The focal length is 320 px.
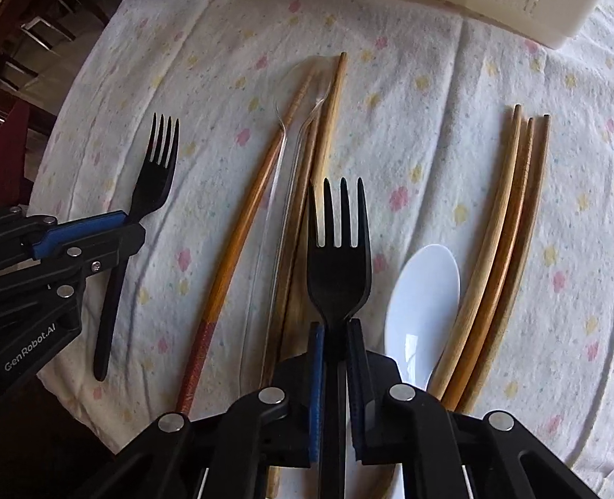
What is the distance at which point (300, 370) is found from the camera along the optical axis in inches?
3.45

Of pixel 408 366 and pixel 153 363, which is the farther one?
pixel 153 363

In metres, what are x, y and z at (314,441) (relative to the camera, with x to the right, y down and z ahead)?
(0.001, 0.042, 0.061)

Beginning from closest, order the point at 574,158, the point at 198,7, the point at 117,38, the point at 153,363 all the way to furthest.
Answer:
1. the point at 574,158
2. the point at 153,363
3. the point at 198,7
4. the point at 117,38

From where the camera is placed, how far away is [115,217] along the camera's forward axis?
15.3 centimetres

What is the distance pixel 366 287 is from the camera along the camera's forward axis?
12.5cm

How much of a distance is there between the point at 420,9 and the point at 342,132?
0.10 metres

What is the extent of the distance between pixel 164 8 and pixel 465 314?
1.016 feet

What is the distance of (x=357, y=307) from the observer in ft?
0.40

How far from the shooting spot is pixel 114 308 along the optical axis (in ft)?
0.54

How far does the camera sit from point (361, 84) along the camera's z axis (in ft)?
0.48

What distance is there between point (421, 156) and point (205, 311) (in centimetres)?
12.7

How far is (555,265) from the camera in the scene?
0.12 metres

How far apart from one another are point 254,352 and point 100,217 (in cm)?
10.8

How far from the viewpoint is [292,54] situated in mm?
159

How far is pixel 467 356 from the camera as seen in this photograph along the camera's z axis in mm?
121

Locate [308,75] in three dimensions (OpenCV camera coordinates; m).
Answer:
(0.000, -0.093, 0.154)

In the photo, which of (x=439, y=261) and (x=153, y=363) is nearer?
(x=439, y=261)

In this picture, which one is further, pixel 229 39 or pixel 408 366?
pixel 229 39

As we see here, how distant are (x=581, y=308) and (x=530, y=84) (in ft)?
0.39

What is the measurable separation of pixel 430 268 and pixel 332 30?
14.3 cm

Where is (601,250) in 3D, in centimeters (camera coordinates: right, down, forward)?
(14.5, -0.1, 10.9)

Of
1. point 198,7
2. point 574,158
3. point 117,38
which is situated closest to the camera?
point 574,158
